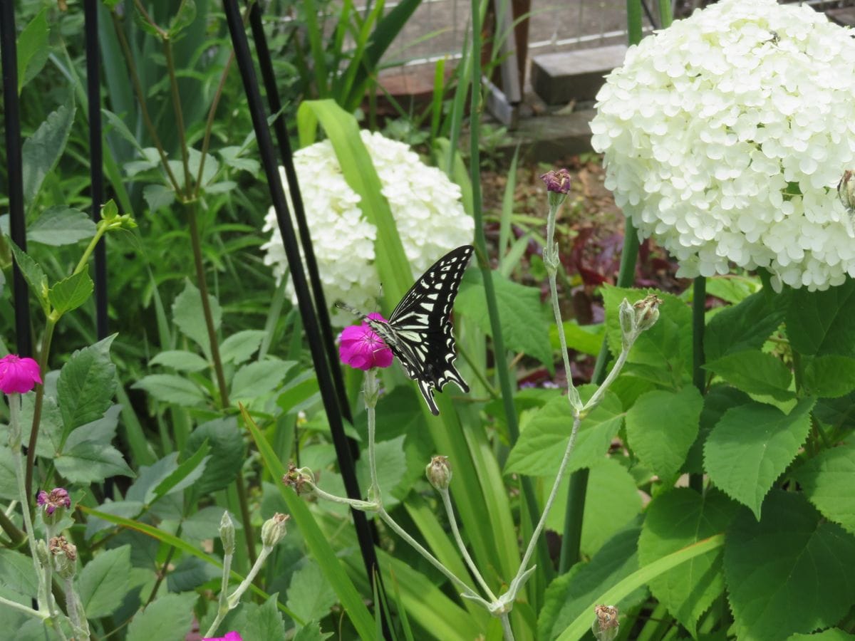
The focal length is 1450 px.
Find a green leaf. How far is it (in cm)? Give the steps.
Pixel: (754, 449)
Endpoints: (718, 487), (808, 398)
Size in pixels = √((808 − 718)² + (487 − 398)²) = 127 px
Real size ≈ 7.0 cm
Depth = focal length × real size ÷ size in pixels = 1450 × 7.0 ÷ 127 = 79.9 cm
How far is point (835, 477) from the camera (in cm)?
82.1
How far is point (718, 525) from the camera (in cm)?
87.1
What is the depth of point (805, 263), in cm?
81.1
